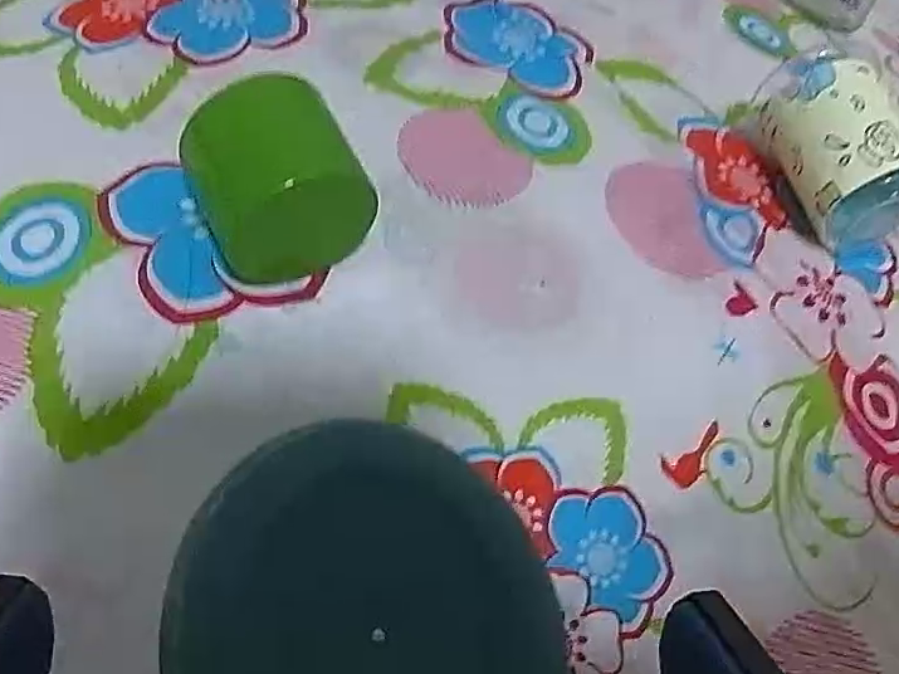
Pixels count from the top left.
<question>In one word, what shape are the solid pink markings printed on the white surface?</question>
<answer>Ovals</answer>
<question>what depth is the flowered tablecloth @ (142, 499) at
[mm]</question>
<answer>205 mm</answer>
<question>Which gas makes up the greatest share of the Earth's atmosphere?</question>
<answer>Nitrogen</answer>
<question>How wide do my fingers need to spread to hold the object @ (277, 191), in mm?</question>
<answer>49 mm</answer>
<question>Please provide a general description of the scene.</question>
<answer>A white covering printed with bright flowers, leaves and swirls fills the view. A bright green cylindrical object lies towards the upper left, and a clear container with a pale patterned section is at the upper right. A large, dark, rounded form occupies the lower foreground, with a dark tip at each side.</answer>
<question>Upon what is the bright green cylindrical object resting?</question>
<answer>A colourful printed cloth</answer>
